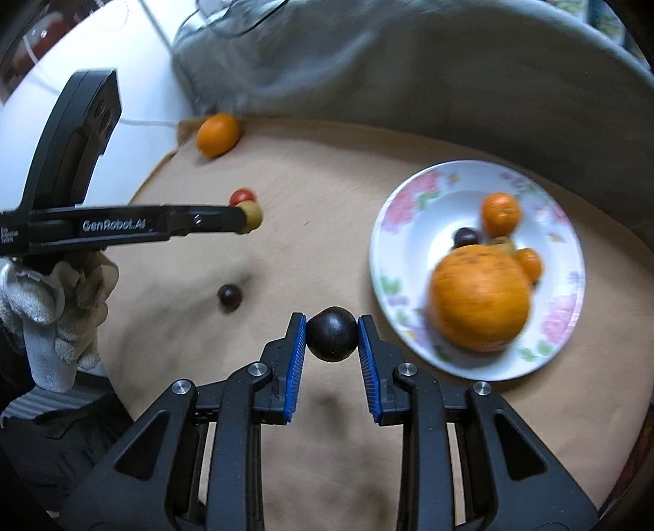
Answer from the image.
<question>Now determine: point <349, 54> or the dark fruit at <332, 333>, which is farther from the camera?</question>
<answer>point <349, 54></answer>
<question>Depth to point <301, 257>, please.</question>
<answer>22.5cm</answer>
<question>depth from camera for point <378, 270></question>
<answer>17.0cm</answer>
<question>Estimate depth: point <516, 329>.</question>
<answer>10.5cm</answer>
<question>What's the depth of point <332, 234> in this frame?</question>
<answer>22.7cm</answer>
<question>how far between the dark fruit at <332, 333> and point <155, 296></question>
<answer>25.5cm</answer>
